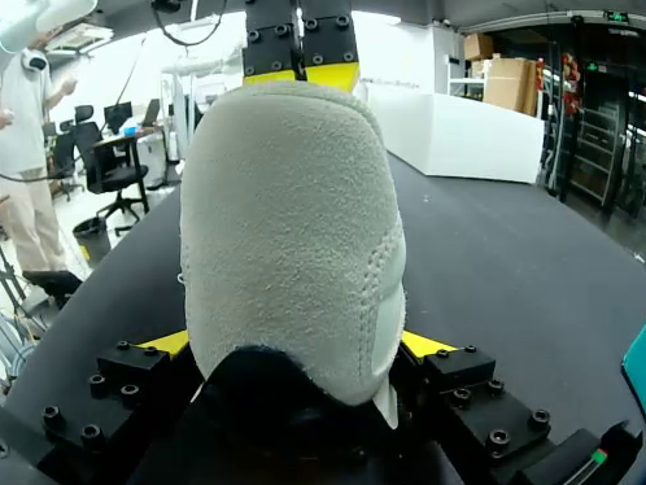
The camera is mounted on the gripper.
**Question:** Give the depth of the surface at column 471, row 60 relative to the camera. A rough figure will do.
**Answer:** 352 cm

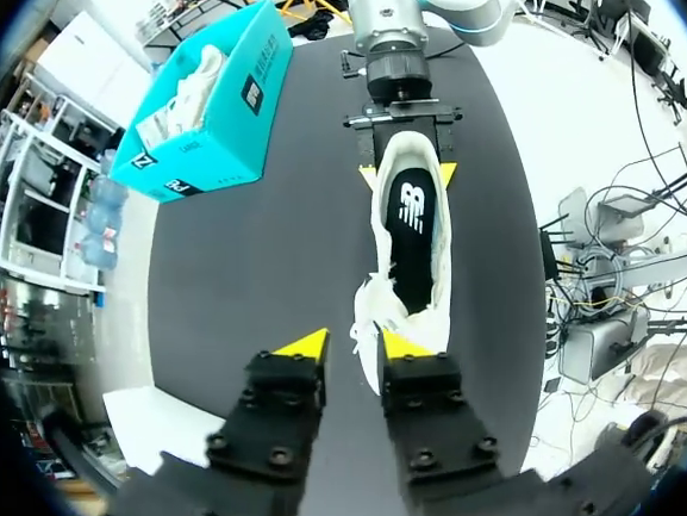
**Question:** Give the depth of the surface at column 173, row 412 relative to the camera. A rough figure will do.
**Answer:** 30 cm

